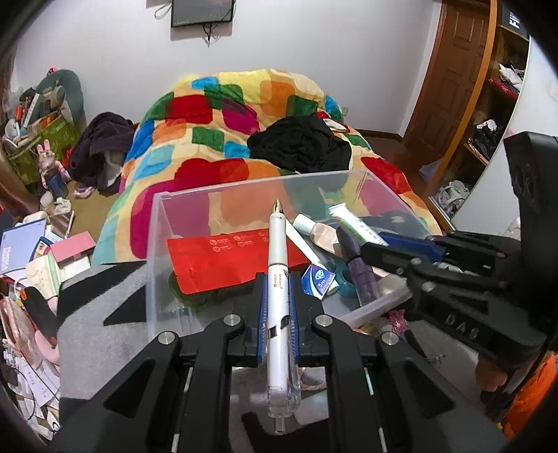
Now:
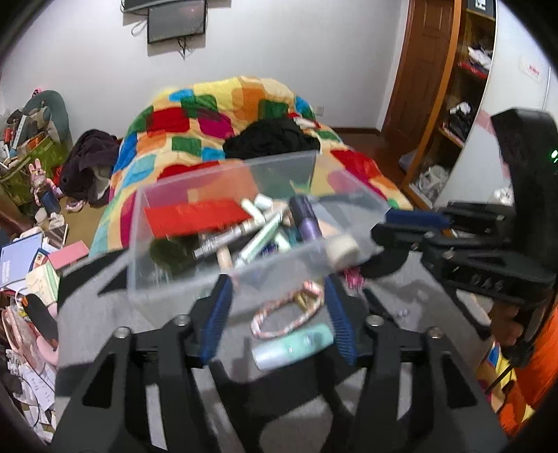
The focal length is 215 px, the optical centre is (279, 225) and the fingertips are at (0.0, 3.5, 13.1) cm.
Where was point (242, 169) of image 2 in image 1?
[275, 182]
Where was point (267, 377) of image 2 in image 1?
[304, 429]
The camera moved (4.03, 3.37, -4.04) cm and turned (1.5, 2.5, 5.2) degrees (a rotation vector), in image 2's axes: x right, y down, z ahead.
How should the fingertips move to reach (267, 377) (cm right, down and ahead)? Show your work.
Same point in image 1: (304, 429)
Lens distortion: too large to triangulate
Estimated depth ≈ 14.7 cm
Right of the camera ≈ -1.0 cm
Down from the camera ≈ 12.8 cm
Offset = (right, down, depth) - fingertips = (-1.0, 12.8, 14.7) - (0.0, 3.5, 13.1) = (-1.0, 9.3, 1.6) cm
Between the fingers? no
